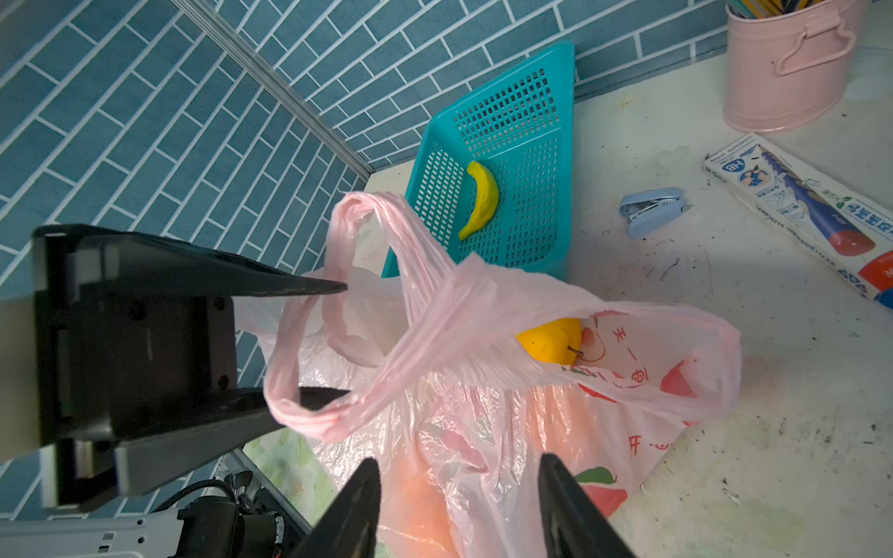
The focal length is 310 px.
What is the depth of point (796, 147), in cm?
31.2
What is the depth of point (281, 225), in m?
0.783
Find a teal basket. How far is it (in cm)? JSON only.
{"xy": [523, 120], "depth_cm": 52.8}
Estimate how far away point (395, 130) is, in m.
0.775
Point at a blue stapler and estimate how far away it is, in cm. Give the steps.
Location: (652, 210)
Edge pixels: (648, 190), (657, 229)
Apparent span = sqrt((657 - 648)^2 + (229 - 190)^2) = 40 px
Real span ≈ 4.3 cm
Distance from the camera = focal length * real span / apparent span = 310 * 4.3 / 40 = 33.3 cm
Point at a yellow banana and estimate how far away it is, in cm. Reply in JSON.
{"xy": [481, 200], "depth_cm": 50.4}
